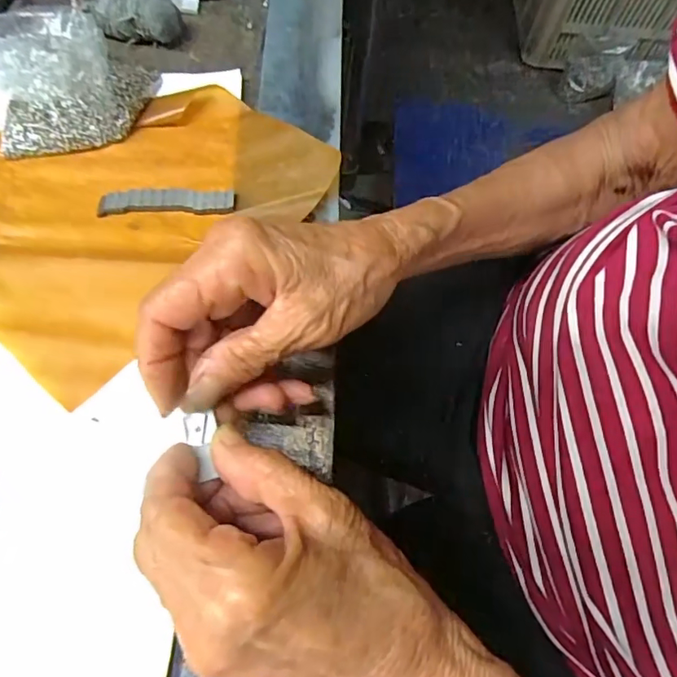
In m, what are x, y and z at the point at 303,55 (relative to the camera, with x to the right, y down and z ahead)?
(-0.024, -0.196, 0.359)

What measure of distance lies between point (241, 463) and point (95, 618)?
0.094 metres

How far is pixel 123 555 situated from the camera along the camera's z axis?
217mm

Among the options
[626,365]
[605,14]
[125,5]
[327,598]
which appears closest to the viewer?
[327,598]

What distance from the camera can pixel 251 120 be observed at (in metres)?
0.320

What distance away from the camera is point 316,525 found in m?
0.169

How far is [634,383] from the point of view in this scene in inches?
8.80

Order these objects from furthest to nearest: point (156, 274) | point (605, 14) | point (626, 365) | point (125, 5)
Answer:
point (605, 14) > point (125, 5) > point (156, 274) > point (626, 365)

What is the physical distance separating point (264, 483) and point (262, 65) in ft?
0.963

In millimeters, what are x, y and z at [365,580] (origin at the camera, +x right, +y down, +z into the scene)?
(8, 74, 159)

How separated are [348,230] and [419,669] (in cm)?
15.4

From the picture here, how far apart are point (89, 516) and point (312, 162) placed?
20.9 cm

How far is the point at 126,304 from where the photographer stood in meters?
0.256

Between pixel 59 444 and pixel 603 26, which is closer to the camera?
pixel 59 444

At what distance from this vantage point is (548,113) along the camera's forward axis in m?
1.357

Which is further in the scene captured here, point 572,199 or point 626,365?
point 572,199

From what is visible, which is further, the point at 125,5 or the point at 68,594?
the point at 125,5

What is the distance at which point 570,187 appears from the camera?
29.2cm

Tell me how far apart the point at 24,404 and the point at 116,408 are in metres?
0.042

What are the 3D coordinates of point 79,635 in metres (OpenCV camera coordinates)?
(-0.102, 0.117, 0.206)

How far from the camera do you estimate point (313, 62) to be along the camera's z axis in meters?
0.357

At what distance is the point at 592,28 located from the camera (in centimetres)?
128.6

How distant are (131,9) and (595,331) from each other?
13.46 inches
